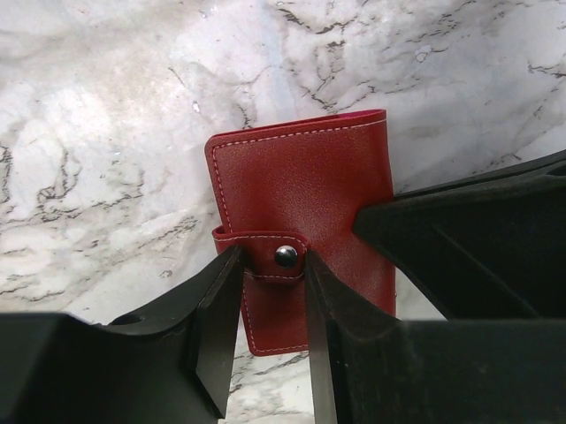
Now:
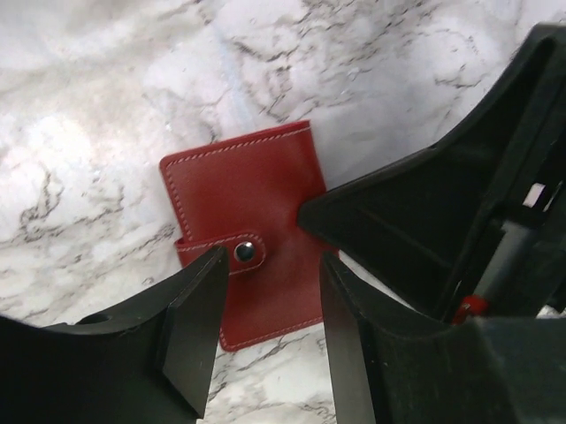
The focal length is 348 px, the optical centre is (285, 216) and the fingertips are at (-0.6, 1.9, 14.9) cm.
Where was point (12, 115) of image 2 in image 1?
[29, 84]
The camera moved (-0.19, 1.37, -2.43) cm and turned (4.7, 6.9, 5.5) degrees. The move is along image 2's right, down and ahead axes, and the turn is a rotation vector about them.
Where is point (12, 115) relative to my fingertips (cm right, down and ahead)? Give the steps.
Match in image 1: (29, 84)
Lens distortion: small
Without the rotation = (29, 84) rotated by (-4.7, -6.9, -5.5) degrees = (-46, 133)
Parallax in x = -46 − 12 = -58 px
Pixels from centre = -46 − 285 = -331 px
Depth = (focal length × move right − pixels from centre × move ahead) / parallax = (348 × (-0.19) − (-331) × (-2.43)) / (-58) = (-66.12 − 804.33) / (-58) = -870.45 / (-58) = 15.0 cm
Right of the camera = (x − centre x) × depth / focal length = (12 − 285) × 15.0 / 348 = -11.8 cm
Down from the camera = (y − centre y) × depth / focal length = (115 − 216) × 15.0 / 348 = -4.4 cm
From the fingertips = (right, down, depth) − fingertips = (-11.8, -4.4, 15.0) − (-0.6, 1.9, 14.9) = (-11.2, -6.3, 0.1) cm
Would the fingertips close on that exact spot? no
